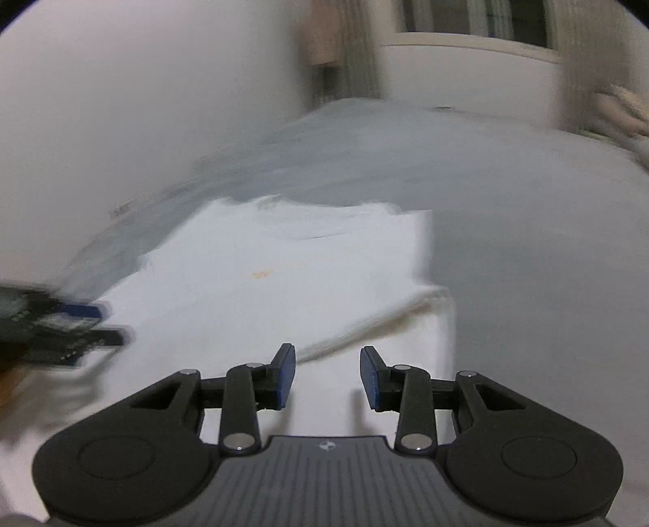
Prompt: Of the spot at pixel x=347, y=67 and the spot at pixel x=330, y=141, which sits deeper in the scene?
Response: The spot at pixel x=347, y=67.

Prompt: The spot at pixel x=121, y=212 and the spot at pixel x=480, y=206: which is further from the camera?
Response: The spot at pixel x=121, y=212.

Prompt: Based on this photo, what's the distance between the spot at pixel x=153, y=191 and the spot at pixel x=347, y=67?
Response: ~1676 millimeters.

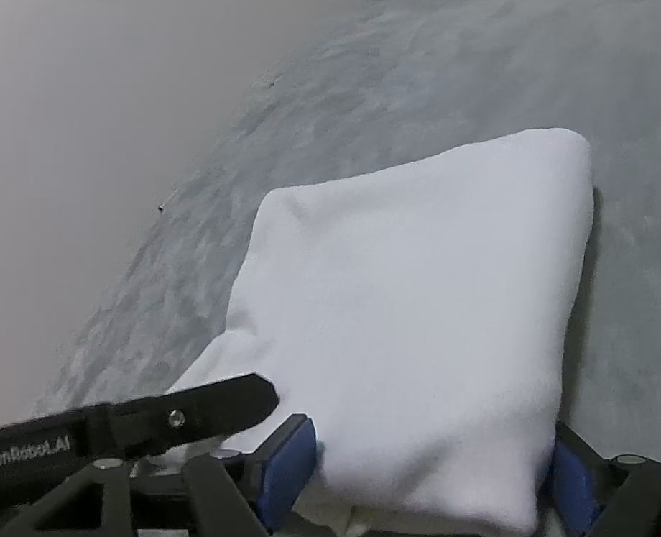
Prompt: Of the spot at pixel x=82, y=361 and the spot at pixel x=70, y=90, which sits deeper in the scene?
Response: The spot at pixel x=70, y=90.

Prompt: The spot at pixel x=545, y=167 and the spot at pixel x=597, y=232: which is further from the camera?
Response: The spot at pixel x=597, y=232.

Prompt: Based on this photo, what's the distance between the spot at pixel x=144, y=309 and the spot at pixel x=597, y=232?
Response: ~376 millimeters.

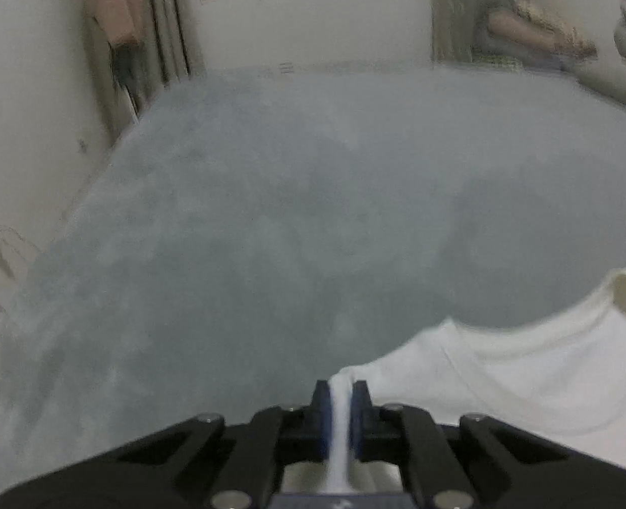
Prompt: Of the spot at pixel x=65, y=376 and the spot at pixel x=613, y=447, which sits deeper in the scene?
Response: The spot at pixel x=65, y=376.

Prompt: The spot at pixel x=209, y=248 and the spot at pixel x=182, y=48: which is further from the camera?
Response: The spot at pixel x=182, y=48.

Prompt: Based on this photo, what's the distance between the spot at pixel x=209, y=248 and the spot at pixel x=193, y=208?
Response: ~79 millimeters.

